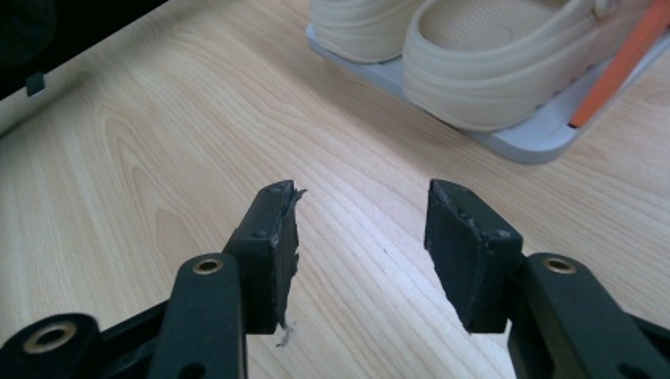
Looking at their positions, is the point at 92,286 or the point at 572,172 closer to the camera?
the point at 572,172

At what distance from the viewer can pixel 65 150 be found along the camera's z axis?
1.055 ft

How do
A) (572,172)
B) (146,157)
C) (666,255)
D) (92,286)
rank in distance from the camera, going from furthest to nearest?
(146,157) → (92,286) → (572,172) → (666,255)

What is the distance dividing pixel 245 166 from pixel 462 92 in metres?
0.156

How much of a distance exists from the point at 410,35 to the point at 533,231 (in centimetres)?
12.9

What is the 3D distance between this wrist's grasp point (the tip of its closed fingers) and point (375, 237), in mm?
92

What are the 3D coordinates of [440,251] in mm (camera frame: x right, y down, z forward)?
(29, 17, 93)

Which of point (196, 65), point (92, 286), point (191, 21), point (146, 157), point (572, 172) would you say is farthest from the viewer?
point (191, 21)

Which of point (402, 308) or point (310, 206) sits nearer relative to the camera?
point (402, 308)

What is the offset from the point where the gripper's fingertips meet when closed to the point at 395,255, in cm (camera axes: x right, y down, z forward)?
(2.6, 3.0, 7.9)

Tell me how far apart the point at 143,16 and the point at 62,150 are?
229mm

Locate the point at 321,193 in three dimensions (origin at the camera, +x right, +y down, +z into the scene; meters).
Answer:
(-0.008, 0.003, 0.227)

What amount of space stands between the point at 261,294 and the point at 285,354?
0.391ft

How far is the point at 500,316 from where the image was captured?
0.076 meters

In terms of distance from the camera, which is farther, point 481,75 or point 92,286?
point 92,286

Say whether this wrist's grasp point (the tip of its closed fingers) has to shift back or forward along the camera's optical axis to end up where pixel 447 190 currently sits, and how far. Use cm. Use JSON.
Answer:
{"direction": "back", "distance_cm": 1.9}

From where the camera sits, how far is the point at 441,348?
16.1cm

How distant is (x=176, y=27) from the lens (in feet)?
1.338

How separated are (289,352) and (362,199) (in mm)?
97

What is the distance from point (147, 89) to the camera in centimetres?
34.7

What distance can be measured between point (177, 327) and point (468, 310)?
0.198 ft

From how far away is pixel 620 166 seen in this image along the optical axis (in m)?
0.190

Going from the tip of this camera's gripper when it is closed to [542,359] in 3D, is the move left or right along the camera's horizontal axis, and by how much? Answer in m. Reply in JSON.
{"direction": "right", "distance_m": 0.029}

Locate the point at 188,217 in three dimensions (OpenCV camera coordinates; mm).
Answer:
(-102, 20, 242)

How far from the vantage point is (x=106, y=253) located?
0.241m

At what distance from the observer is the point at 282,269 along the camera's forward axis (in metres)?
0.080

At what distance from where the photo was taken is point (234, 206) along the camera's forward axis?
237 mm
